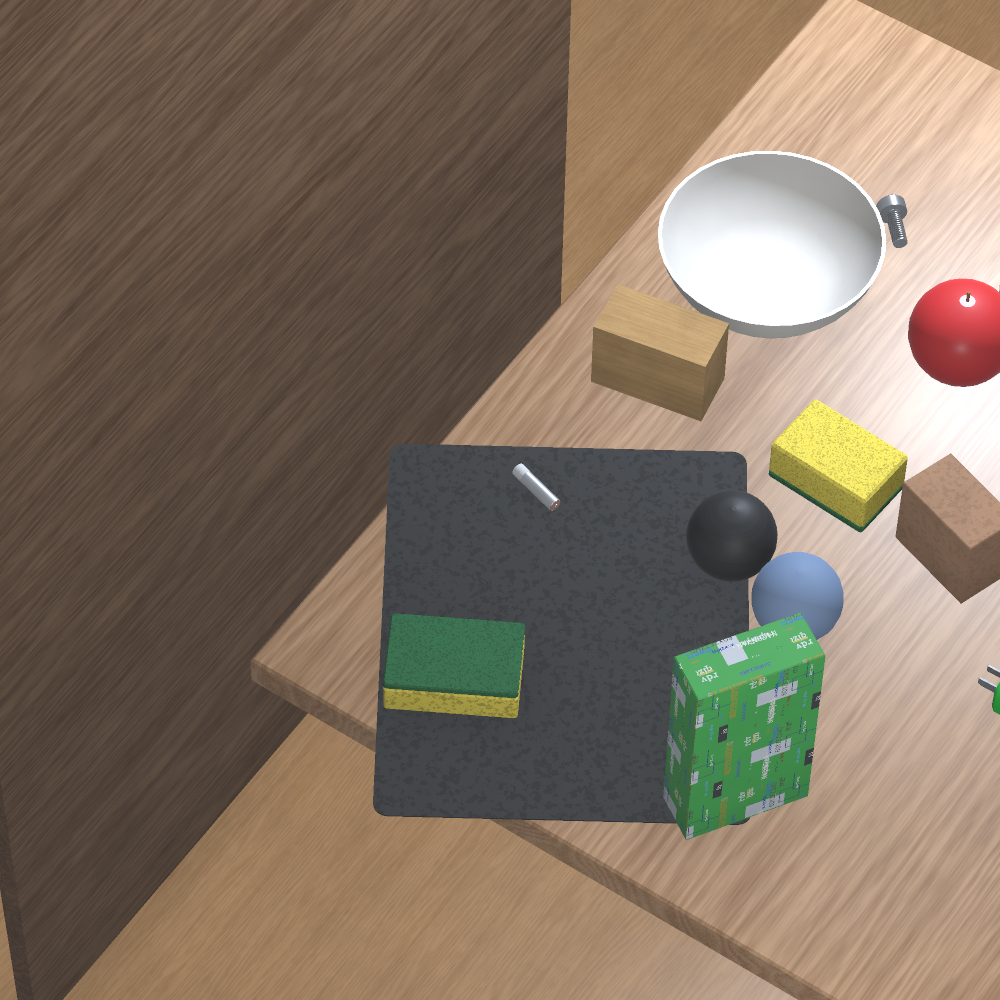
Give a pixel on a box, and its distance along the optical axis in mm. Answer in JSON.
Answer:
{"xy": [951, 527], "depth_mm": 3113}

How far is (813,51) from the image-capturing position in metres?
3.480

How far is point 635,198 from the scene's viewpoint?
4417mm

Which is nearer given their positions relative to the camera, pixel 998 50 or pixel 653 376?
pixel 653 376

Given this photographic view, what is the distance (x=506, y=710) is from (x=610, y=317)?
33.1cm

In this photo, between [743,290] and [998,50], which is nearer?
[743,290]

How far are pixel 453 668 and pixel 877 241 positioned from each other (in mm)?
500

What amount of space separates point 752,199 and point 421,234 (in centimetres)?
45.3

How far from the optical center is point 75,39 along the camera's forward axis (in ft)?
9.895

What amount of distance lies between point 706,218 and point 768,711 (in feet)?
1.775

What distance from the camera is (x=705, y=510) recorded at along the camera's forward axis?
3130 millimetres

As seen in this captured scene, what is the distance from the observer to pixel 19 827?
141.20 inches

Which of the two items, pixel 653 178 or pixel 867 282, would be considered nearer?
pixel 867 282

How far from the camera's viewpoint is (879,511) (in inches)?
126.03

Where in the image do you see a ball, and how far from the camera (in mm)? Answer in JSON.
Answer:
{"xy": [731, 535], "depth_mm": 3116}

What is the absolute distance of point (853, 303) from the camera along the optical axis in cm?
325.1

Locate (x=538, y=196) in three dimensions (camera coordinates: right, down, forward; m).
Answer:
(0.035, -0.275, 3.914)

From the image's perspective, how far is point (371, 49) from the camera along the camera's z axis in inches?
135.82

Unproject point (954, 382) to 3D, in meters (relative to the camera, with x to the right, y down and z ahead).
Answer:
(0.342, -0.088, 3.247)
